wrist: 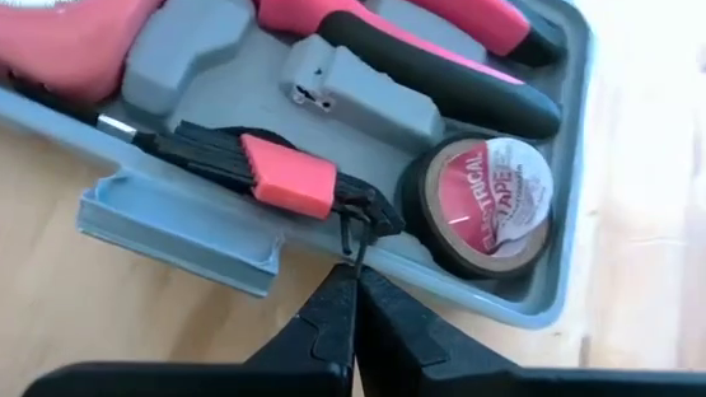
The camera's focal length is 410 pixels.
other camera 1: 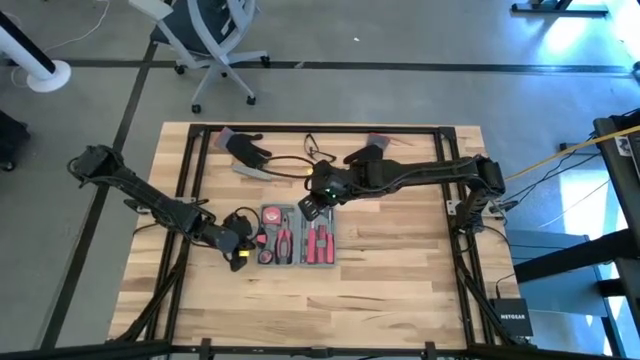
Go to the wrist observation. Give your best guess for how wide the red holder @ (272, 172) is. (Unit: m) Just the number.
0.019
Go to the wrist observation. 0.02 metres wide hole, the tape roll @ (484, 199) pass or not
no
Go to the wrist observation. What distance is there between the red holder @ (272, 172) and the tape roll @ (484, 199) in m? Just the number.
0.063
